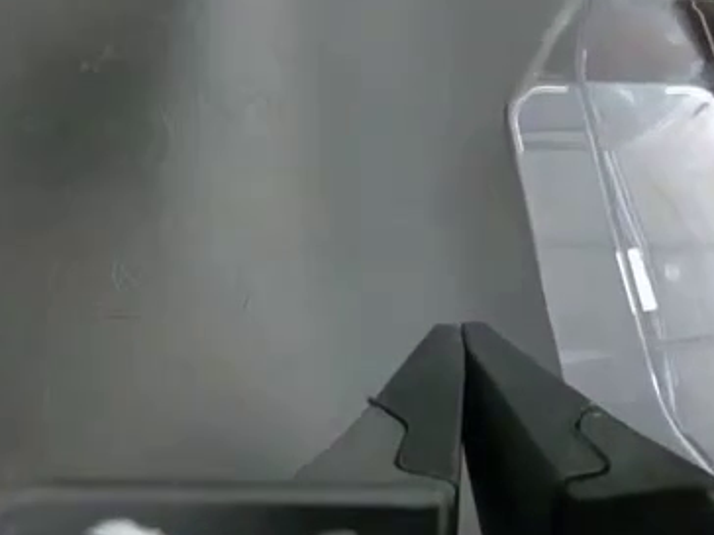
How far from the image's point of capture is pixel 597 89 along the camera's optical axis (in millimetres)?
359

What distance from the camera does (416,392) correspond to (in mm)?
77

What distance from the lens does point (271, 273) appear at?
0.292 meters

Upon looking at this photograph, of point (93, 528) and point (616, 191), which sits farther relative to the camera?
point (616, 191)

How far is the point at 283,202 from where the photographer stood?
30.3 cm

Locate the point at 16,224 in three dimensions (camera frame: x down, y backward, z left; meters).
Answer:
(-0.019, -0.279, 0.145)

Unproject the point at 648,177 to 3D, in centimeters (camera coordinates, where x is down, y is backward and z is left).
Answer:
(-5.1, -34.5, -16.4)

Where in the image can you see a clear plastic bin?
[687,257]

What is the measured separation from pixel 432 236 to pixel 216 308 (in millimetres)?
107

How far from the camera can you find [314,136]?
0.317m

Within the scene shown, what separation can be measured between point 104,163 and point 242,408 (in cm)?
12.7

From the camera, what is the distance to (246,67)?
0.322m

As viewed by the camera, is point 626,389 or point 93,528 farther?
point 626,389

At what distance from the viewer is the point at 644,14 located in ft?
1.268

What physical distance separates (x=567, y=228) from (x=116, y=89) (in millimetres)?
235

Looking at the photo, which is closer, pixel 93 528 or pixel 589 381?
pixel 93 528

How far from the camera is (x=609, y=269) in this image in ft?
1.059

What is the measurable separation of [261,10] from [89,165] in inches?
4.79
